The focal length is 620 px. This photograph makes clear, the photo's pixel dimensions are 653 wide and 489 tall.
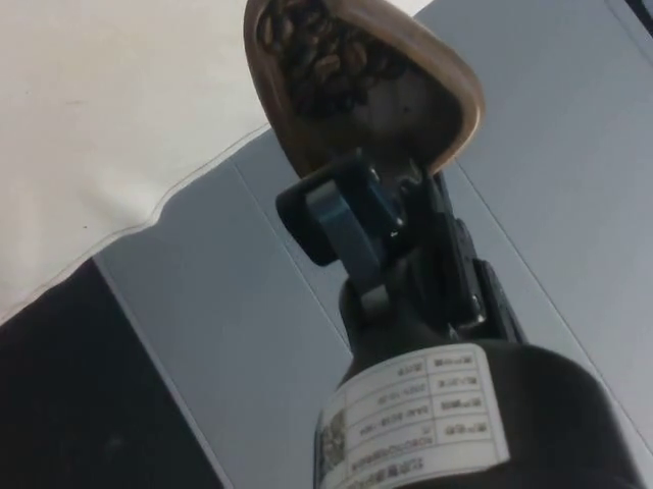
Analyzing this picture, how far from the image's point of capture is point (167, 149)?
1.995 feet

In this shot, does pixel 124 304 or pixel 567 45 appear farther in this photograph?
pixel 124 304

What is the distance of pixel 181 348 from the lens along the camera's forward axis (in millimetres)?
1467

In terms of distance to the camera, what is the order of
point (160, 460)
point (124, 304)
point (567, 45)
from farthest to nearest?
point (124, 304) > point (160, 460) > point (567, 45)

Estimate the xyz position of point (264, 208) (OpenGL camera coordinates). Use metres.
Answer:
(-0.142, 0.106, -1.384)

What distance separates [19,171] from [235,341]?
97.8 centimetres

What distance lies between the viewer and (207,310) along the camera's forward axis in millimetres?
1443

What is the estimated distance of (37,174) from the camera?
1.670 ft

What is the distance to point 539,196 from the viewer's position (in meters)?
1.252

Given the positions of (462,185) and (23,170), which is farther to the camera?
(462,185)

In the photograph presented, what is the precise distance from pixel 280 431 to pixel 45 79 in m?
1.138

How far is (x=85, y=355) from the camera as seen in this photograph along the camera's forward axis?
1336 millimetres

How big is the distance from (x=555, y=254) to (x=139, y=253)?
93.1 cm

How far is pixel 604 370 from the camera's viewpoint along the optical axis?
49.01 inches

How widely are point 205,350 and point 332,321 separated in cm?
31.7

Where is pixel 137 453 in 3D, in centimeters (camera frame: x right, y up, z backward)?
(-40.3, -41.8, -131.7)

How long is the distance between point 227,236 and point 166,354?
32.2 centimetres

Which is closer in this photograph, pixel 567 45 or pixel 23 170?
pixel 23 170

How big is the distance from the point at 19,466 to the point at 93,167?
2.561 feet

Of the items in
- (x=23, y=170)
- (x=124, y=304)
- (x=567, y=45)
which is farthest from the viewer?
(x=124, y=304)

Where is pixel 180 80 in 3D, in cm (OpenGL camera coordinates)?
(-12.0, 14.1, -50.4)

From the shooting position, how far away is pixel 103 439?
1.266m

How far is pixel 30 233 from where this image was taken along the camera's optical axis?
604 millimetres
